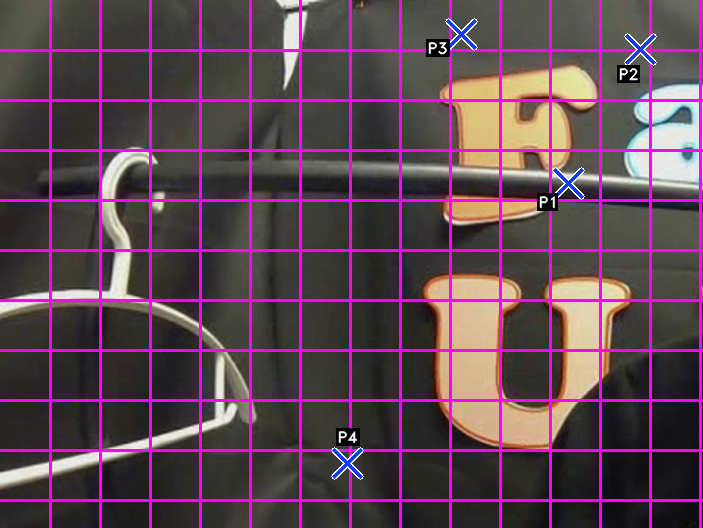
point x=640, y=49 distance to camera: 88.7cm
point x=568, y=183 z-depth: 28.9cm
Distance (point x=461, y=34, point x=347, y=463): 98.5cm
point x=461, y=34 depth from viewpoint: 108.4cm
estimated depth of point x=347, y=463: 95.3cm
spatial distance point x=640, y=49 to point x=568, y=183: 83.0cm
